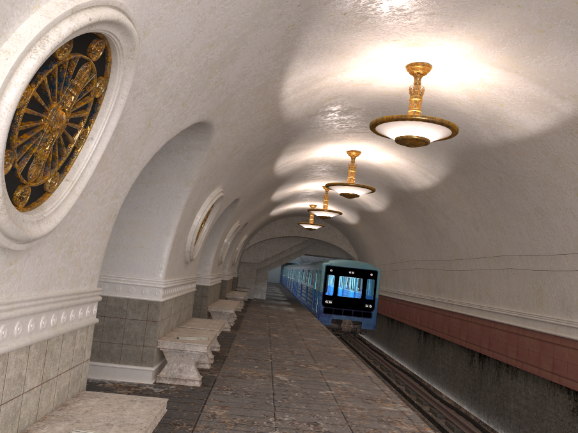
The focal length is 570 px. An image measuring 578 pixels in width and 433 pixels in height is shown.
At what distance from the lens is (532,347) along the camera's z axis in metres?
9.00

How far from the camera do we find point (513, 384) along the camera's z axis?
32.0 ft

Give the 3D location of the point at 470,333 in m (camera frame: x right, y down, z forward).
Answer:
(3.77, 2.42, 11.71)

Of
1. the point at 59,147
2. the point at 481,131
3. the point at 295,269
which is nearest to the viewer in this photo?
the point at 59,147

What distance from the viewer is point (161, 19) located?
122 inches

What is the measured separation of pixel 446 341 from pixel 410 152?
5.41 metres

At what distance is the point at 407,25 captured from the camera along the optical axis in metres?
5.45

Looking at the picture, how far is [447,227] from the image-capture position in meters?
12.4

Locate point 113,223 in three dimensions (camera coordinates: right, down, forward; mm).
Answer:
(-1293, 50, 4196)

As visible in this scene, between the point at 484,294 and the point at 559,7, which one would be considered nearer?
the point at 559,7

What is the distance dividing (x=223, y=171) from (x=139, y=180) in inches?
60.1

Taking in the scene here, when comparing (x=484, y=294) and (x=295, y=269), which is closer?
(x=484, y=294)

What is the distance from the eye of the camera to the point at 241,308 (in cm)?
2000

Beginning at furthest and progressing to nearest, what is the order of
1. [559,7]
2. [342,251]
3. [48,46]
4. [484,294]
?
[342,251], [484,294], [559,7], [48,46]

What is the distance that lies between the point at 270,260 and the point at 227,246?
1213cm

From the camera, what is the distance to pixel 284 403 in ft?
21.2

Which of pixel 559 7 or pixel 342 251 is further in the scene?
pixel 342 251

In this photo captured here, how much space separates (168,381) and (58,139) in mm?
4728

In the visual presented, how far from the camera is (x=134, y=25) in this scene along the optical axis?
2.74 m

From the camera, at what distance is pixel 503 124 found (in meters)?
7.36

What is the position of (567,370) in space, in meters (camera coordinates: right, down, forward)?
(3.92, 2.18, 7.94)

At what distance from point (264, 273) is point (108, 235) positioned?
2382 centimetres

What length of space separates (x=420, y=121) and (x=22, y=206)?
4.44m
